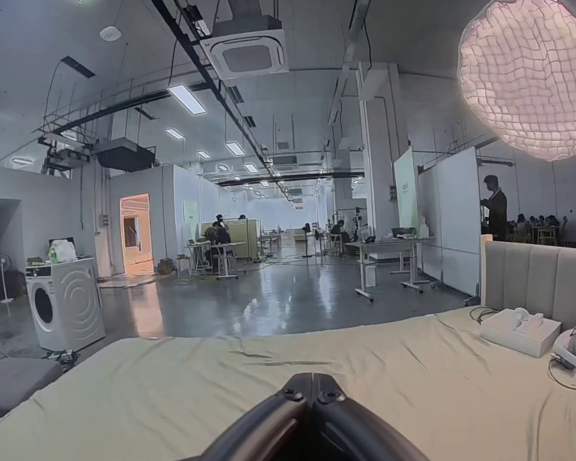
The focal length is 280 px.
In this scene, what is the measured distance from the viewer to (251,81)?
22.099 feet

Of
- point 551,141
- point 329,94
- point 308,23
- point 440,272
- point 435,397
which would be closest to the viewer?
point 435,397

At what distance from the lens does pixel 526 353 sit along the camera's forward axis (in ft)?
2.074

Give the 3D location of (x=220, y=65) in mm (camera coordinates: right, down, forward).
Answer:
(-970, -2280, 3344)

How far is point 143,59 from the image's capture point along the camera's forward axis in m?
4.759

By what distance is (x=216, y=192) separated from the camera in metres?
7.949

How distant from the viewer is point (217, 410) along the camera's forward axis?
0.633 m

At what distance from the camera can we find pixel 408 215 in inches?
165.20

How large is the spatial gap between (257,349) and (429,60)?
7.381 meters

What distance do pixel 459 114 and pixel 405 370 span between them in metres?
8.305

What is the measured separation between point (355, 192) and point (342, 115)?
7.453ft

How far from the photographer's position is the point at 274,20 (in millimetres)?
2831

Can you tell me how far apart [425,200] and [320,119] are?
523.4 centimetres

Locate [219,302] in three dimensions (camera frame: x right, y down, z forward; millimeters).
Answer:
(-1032, 1049, 3924)

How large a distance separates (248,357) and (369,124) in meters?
6.518

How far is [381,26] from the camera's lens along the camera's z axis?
4527 millimetres

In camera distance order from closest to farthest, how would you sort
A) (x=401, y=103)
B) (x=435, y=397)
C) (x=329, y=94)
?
(x=435, y=397), (x=401, y=103), (x=329, y=94)

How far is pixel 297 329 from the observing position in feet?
8.528

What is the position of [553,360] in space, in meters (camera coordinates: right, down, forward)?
(0.856, 0.409, 0.534)

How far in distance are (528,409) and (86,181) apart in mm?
8832

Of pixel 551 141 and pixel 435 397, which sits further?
pixel 551 141

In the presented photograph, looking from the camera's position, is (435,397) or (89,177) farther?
(89,177)

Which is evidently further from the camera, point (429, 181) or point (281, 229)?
point (281, 229)
